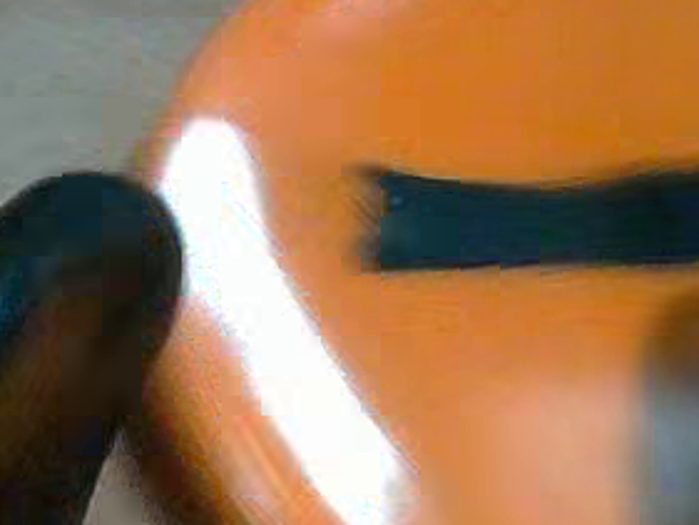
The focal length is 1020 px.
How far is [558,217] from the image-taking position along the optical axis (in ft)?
0.395

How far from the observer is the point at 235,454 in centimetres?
9.5

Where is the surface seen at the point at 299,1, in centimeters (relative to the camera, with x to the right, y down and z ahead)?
(-0.7, -3.6, 13.7)

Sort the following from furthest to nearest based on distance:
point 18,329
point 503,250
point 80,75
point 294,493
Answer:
1. point 80,75
2. point 503,250
3. point 294,493
4. point 18,329

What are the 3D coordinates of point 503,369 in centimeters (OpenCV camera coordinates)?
(1.6, 1.1, 10.7)

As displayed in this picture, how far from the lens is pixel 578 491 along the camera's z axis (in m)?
0.099

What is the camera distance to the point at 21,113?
16.1 centimetres

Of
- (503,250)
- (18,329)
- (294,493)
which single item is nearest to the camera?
(18,329)

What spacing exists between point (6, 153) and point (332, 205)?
0.061 meters

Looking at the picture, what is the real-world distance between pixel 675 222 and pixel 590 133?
18mm

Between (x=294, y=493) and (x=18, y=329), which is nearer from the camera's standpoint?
(x=18, y=329)

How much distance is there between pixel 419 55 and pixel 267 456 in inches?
2.43

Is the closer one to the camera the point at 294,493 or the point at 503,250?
the point at 294,493

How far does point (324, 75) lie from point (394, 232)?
2.5 cm

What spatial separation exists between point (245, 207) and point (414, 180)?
0.022 m

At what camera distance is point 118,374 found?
3.49 inches

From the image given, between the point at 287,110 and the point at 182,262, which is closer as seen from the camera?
the point at 182,262

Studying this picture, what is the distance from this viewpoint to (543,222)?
0.393 ft

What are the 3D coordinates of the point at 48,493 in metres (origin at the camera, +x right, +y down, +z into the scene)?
(-0.022, 0.017, 0.080)

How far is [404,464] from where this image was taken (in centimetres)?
9.8

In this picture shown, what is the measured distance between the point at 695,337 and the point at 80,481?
0.063 m

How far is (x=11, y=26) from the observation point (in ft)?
0.598

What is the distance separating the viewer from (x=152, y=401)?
0.099 m
